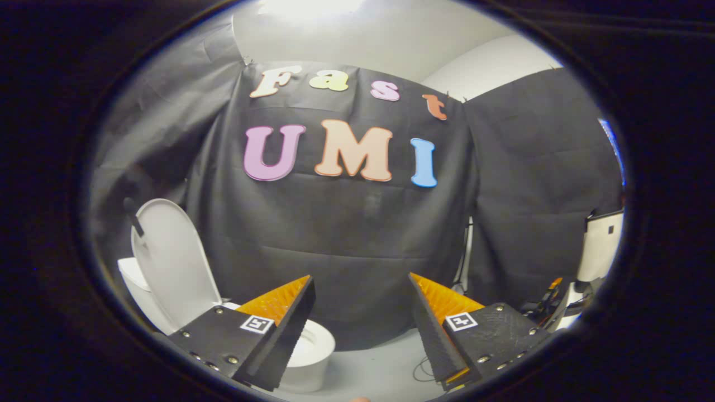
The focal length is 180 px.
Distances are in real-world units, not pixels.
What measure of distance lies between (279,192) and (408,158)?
0.670 metres

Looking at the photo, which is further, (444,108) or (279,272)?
(444,108)

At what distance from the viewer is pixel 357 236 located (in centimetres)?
83.8

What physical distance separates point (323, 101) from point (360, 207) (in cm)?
68.7

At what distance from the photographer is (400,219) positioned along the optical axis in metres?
0.890

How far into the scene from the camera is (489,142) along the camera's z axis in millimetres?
940

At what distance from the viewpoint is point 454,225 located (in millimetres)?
980

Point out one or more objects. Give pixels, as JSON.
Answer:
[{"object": "white toilet", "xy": [313, 351]}, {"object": "white tank", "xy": [134, 276]}, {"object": "white box", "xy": [600, 245]}, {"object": "pale grey floor", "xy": [385, 363]}]

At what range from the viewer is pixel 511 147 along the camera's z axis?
2.623 ft

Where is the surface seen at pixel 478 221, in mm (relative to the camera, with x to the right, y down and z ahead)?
(759, 100, 1003)

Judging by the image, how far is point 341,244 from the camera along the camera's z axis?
32.32 inches

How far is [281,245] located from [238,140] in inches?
25.79

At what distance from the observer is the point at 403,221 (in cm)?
89.1

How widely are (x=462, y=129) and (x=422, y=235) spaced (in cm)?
89.0

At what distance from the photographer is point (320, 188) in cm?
80.8

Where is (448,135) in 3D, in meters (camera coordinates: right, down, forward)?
(0.561, -0.539, 0.996)

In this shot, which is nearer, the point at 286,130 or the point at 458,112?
the point at 286,130
